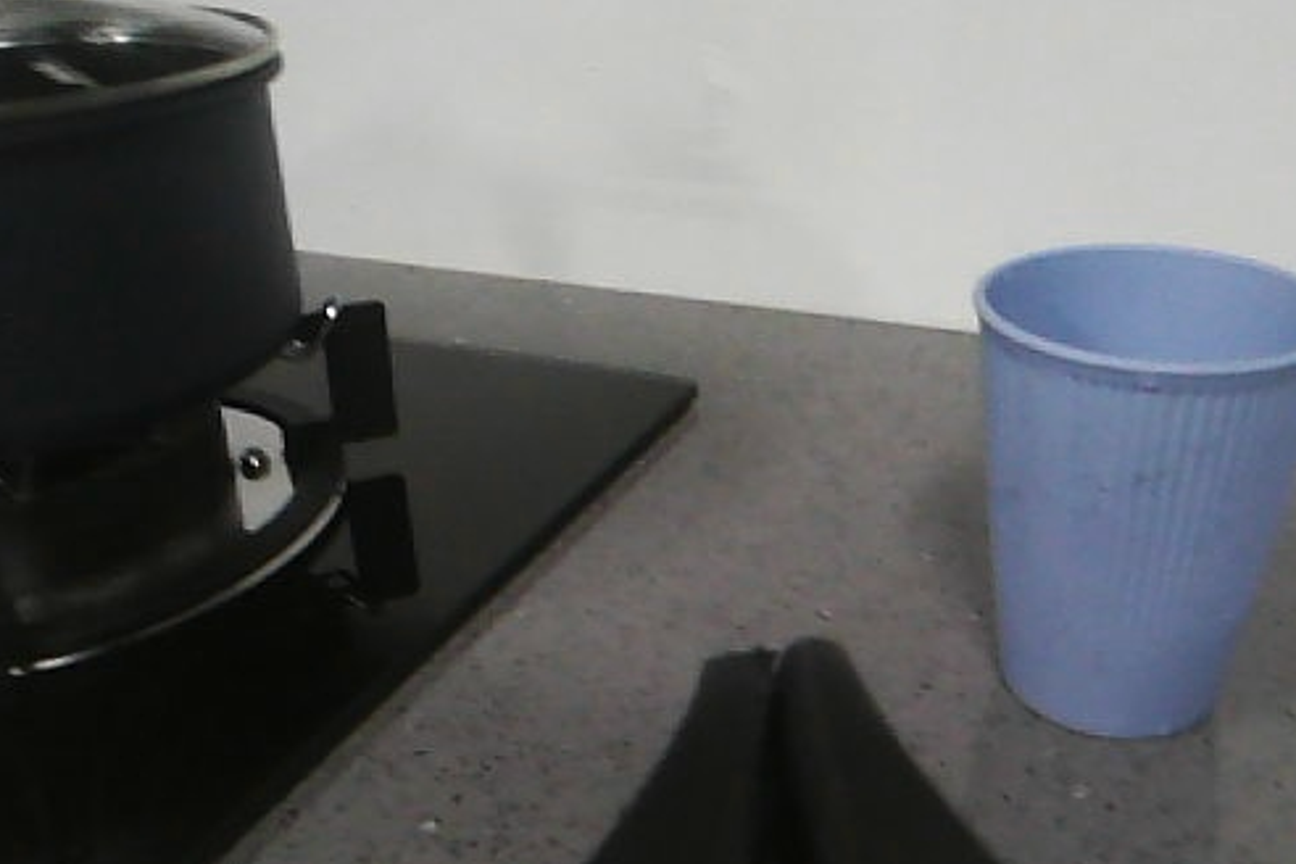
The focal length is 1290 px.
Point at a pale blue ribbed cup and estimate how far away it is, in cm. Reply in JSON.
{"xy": [1155, 378], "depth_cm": 26.2}
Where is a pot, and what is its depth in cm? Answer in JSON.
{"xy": [114, 267], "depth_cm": 32.1}
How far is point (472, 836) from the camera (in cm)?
29.3
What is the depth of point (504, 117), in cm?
61.3
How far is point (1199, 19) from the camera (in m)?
0.496
